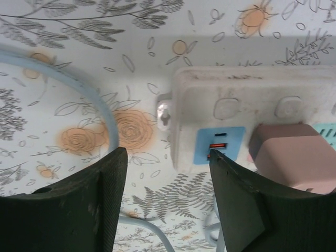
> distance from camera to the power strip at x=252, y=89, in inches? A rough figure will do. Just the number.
5
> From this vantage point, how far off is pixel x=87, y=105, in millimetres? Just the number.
153
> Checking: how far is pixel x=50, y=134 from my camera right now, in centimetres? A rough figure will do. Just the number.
16
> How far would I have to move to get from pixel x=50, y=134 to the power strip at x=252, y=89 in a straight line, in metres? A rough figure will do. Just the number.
0.15
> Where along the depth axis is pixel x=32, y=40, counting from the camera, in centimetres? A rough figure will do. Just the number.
12
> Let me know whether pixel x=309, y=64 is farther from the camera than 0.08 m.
Yes
